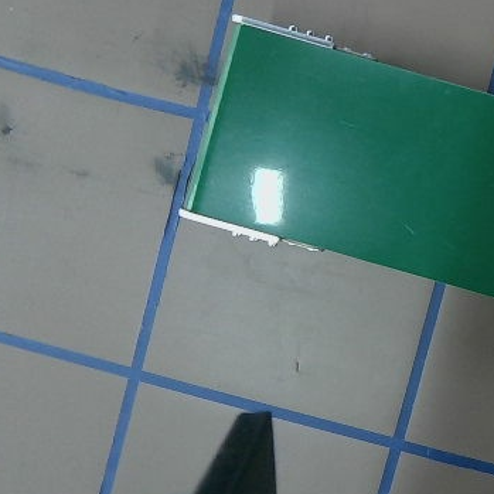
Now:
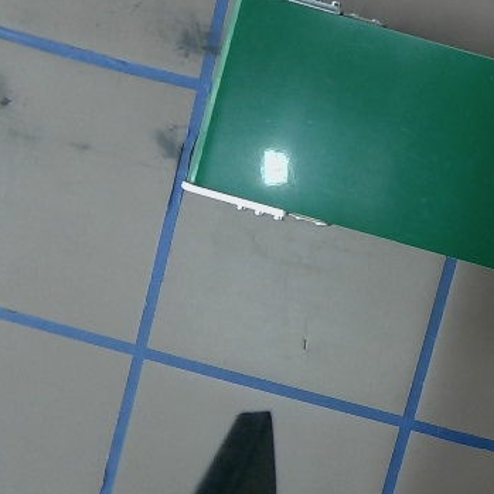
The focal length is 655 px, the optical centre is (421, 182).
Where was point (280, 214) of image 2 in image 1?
[275, 240]
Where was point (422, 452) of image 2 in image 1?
[412, 473]
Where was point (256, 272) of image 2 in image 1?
[250, 296]
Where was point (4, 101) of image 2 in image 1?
[6, 129]
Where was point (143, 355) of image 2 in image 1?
[139, 378]
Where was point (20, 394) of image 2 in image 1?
[16, 416]
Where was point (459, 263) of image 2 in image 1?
[447, 288]
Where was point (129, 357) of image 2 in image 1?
[124, 379]
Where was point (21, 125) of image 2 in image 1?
[22, 152]
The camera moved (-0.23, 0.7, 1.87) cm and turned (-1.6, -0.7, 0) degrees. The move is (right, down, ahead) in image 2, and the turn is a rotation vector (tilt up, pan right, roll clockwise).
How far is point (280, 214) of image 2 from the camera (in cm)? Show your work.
In image 1: (275, 240)
Lens distortion: small
Corrected for the turn = (275, 240) rotated by (1.6, 0.7, 0) degrees = (284, 221)
Parallax in y = 221 - 214 = 7 px, too small to triangulate
Depth ≈ 48.7 cm
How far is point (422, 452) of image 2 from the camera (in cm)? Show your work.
In image 1: (412, 473)
Lens distortion: small
Corrected for the turn = (412, 473) rotated by (1.6, 0.7, 0) degrees = (420, 451)
Parallax in x = 420 - 422 = -2 px, too small to triangulate
Depth ≈ 56.8 cm
